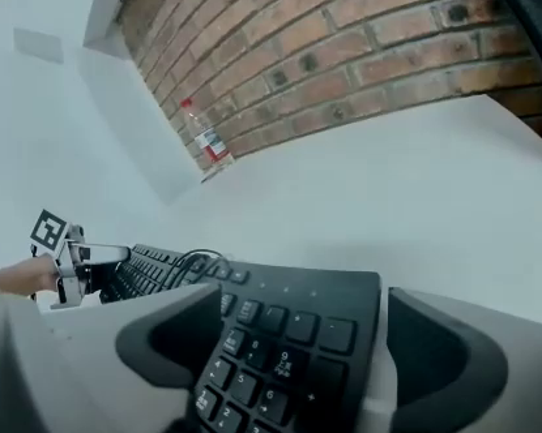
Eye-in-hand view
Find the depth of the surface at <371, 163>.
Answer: The depth is 21 cm.
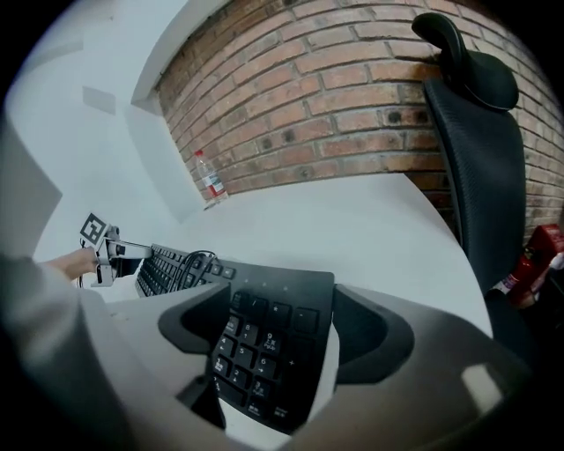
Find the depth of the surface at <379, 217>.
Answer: The depth is 19 cm.
